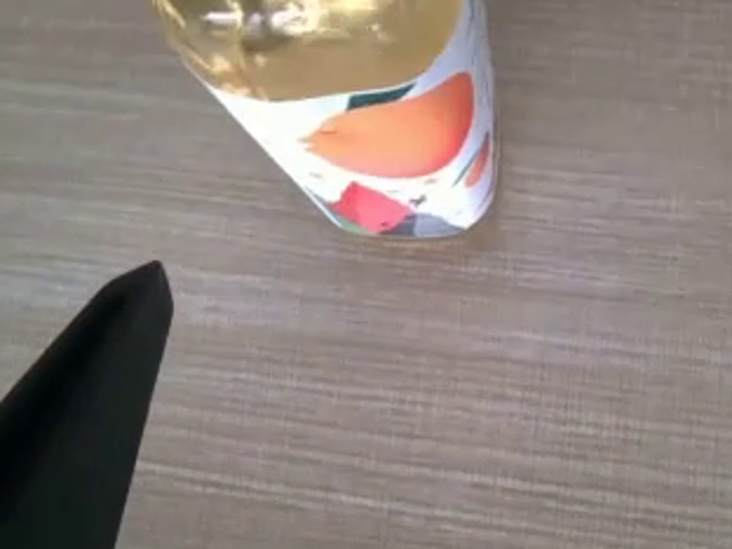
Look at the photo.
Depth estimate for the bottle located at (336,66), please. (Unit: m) 0.147
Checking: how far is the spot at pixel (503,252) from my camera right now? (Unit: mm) 269
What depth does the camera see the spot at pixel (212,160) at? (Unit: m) 0.301
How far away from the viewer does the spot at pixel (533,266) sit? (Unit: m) 0.266
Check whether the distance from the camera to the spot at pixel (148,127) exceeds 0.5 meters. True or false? false
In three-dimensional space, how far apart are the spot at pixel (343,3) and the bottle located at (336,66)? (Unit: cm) 1.3
